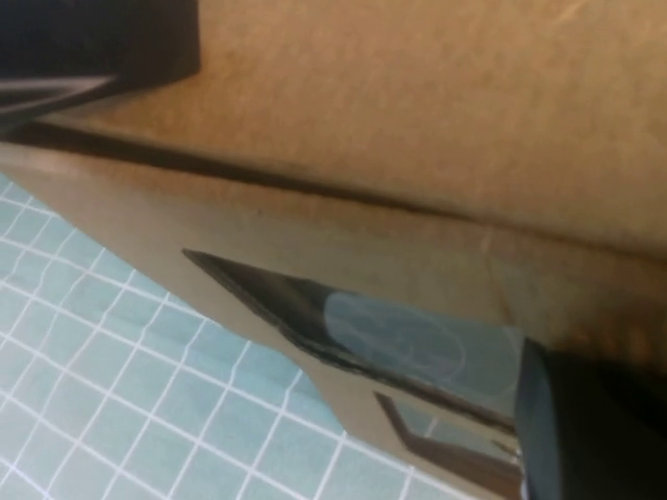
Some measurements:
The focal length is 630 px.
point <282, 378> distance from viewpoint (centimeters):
41.4
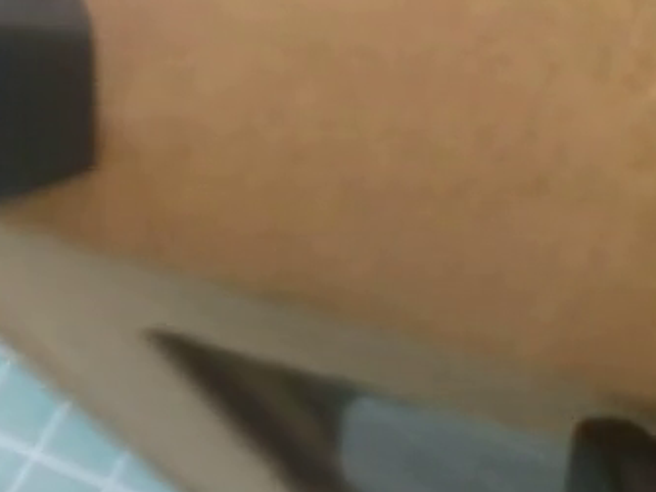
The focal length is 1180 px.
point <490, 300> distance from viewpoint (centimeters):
11.7
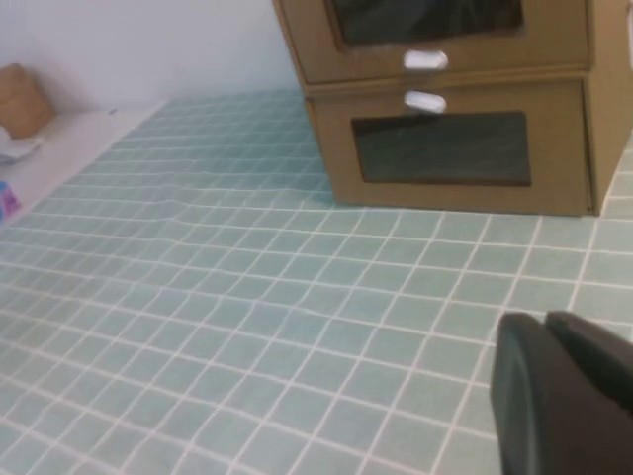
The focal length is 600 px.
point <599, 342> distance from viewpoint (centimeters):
9.3
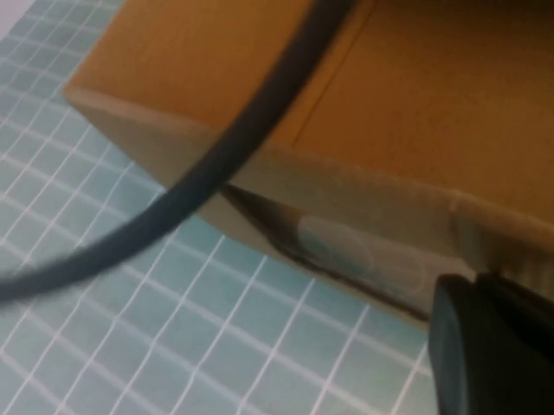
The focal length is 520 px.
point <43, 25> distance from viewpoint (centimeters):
73.7
